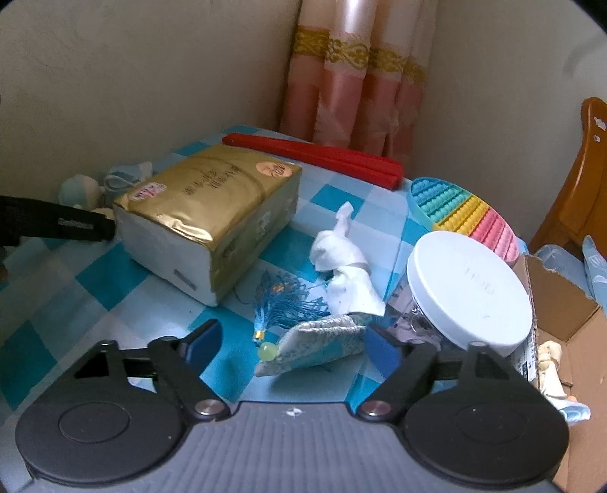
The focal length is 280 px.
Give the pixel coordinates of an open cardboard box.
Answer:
[561,314]

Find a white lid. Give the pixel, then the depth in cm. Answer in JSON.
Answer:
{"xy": [470, 292], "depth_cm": 14.7}

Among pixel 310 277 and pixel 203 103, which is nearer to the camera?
pixel 310 277

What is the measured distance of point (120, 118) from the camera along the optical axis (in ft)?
0.875

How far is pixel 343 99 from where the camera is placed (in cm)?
46.3

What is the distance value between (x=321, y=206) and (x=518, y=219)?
110.8 centimetres

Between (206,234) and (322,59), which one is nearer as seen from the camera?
(206,234)

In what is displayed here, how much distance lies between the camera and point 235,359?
0.172 metres

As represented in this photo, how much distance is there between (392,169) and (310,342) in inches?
13.35

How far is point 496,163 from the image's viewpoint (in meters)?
0.859

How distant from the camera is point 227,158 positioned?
23.7cm

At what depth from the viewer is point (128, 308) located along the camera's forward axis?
18.2 centimetres

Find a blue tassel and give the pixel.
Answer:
[285,303]

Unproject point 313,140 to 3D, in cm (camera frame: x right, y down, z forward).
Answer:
(4.0, -25.4, 56.1)

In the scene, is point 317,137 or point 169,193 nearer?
point 169,193

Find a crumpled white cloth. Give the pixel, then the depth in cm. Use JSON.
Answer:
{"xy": [345, 273], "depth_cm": 20.0}

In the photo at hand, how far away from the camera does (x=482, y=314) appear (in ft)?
0.442

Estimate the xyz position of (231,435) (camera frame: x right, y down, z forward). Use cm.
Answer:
(-1.2, 3.5, 4.7)

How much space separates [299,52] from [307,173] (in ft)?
1.152

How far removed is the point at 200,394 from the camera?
0.062m

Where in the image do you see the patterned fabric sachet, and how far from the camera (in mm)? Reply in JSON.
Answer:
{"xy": [323, 347], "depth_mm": 147}

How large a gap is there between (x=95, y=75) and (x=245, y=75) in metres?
0.308
